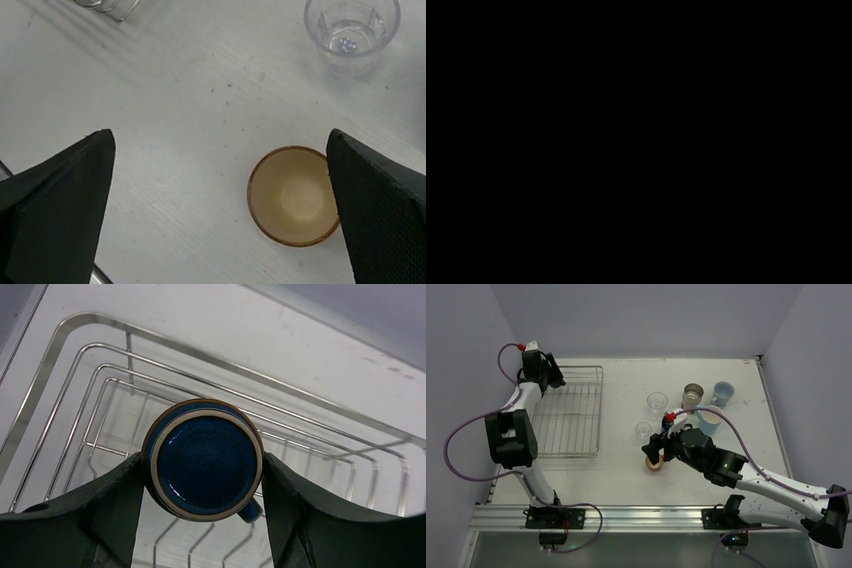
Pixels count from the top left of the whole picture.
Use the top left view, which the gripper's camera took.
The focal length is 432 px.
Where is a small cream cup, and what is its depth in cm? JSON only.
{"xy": [294, 193], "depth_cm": 32.1}
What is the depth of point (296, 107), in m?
0.349
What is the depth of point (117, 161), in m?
0.375
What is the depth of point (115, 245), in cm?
35.2
